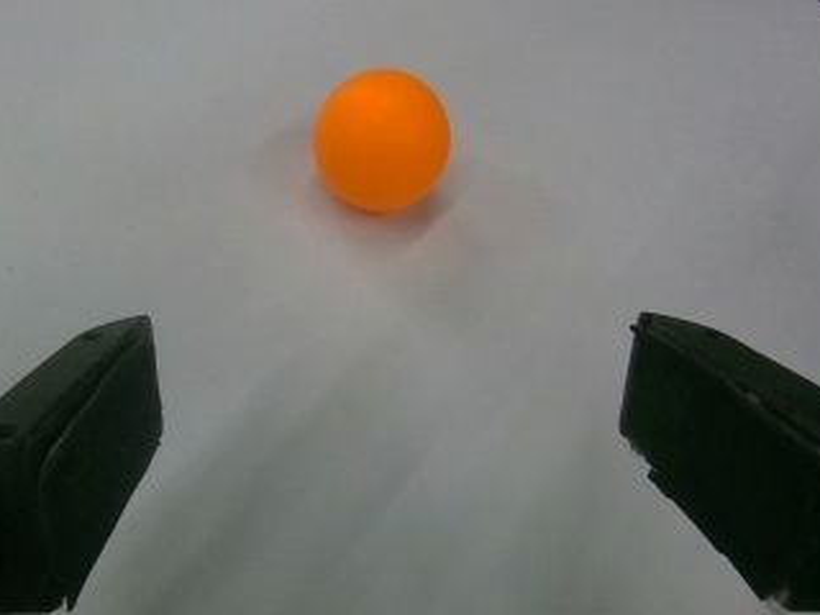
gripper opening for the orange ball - 3.8 centimeters.
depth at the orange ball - 14.6 centimeters.
